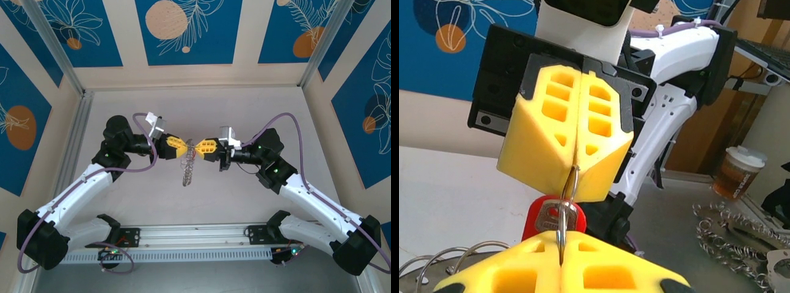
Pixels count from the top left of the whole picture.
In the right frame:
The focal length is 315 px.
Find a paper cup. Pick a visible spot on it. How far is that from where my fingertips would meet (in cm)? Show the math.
Where the fingertips would meet: at (562, 248), depth ≈ 9.4 cm
Paper cup: at (737, 171), depth ≈ 81.5 cm
Forward = object depth - fingertip depth = 81.5 - 9.4 = 72.1 cm
Right of the fingertips ≈ 46.8 cm
Down from the fingertips ≈ 7.2 cm
Distance = sqrt(forward^2 + right^2 + down^2) = sqrt(72.1^2 + 46.8^2 + 7.2^2) = 86.3 cm
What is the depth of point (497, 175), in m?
0.711
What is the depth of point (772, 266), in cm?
59.0
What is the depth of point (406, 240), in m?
0.500
